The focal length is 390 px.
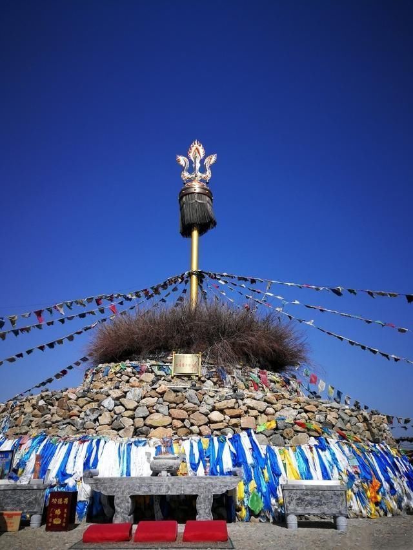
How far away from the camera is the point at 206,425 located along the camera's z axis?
29.6 feet

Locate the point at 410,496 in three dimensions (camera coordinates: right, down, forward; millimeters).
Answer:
(4481, 4871, 8570)

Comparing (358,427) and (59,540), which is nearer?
(59,540)

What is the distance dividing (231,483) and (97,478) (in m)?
2.38

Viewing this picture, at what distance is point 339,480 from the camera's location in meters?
8.00

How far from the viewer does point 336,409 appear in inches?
402

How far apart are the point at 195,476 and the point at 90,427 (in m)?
3.18

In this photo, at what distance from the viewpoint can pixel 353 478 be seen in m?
8.14

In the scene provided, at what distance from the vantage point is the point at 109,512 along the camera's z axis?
24.6ft

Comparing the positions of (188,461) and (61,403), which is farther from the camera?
(61,403)

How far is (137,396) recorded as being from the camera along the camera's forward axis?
9.54m

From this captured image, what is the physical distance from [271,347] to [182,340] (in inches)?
113

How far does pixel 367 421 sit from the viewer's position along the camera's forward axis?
1036 cm

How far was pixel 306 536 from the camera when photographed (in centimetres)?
634

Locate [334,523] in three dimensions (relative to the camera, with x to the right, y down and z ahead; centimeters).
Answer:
(230, 447, 701)

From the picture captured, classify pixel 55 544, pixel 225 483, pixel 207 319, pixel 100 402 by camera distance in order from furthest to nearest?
pixel 207 319 > pixel 100 402 > pixel 225 483 > pixel 55 544

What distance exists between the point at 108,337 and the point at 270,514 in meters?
7.05

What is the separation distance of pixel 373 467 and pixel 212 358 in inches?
186

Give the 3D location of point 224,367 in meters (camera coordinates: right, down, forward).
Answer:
(0.51, 2.57, 10.81)

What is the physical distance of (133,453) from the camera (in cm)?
815

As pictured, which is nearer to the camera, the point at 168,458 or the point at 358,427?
the point at 168,458

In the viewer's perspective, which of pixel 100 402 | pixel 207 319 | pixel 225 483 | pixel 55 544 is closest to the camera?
pixel 55 544

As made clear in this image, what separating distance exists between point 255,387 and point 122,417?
11.5 ft
